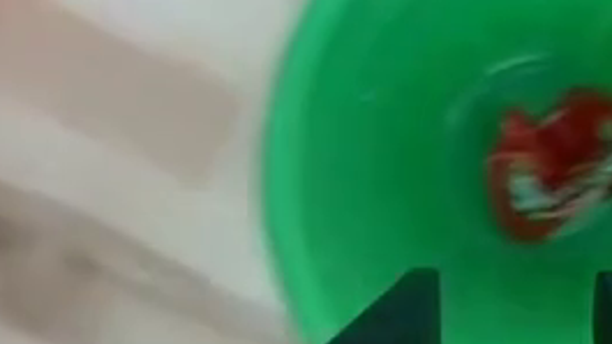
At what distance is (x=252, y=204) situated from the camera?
32.5 centimetres

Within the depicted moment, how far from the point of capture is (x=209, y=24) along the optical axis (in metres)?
0.323

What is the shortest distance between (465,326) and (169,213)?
5.60 inches

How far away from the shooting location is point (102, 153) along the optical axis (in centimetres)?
33.5

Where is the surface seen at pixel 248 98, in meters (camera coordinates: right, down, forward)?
(-0.022, -0.030, 0.322)

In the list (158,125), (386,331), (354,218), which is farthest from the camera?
(158,125)

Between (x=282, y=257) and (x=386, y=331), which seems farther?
(x=282, y=257)

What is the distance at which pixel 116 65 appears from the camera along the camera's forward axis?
1.088 ft

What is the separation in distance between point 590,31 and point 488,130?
5.5cm

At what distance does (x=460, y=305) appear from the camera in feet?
0.848

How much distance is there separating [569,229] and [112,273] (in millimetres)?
192

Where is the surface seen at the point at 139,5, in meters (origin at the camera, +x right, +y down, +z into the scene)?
(-0.065, -0.068, 0.328)

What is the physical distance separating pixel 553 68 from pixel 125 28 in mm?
175

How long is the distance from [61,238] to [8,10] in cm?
9.6

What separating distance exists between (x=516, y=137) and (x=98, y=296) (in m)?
0.188

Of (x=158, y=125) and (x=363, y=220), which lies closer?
(x=363, y=220)

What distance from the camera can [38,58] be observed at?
0.338 m

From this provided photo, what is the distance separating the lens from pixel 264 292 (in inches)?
12.85

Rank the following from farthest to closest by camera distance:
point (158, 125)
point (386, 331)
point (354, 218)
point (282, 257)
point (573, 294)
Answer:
point (158, 125) → point (573, 294) → point (354, 218) → point (282, 257) → point (386, 331)

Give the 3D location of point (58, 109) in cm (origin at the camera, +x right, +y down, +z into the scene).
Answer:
(-9.9, -2.6, 33.8)

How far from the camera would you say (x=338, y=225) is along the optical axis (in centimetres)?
20.7

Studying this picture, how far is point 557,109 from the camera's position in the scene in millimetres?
282

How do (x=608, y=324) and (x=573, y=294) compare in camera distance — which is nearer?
(x=608, y=324)
